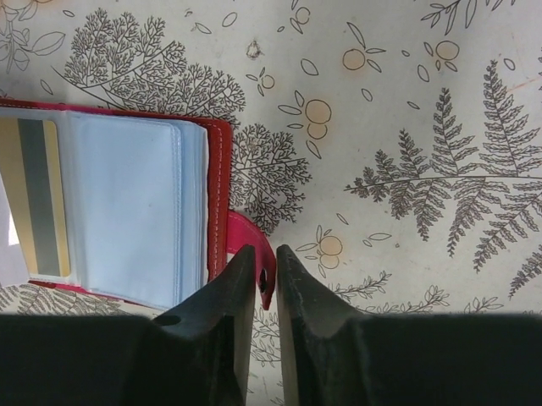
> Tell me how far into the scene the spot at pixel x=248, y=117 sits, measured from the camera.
About 6.3 inches
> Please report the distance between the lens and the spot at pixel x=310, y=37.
About 5.7 inches
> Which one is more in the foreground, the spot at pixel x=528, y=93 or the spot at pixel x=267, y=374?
The spot at pixel x=528, y=93
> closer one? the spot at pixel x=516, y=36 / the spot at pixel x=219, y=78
The spot at pixel x=516, y=36
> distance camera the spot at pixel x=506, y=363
About 1.2 inches
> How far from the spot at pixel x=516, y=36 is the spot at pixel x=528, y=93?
About 0.8 inches
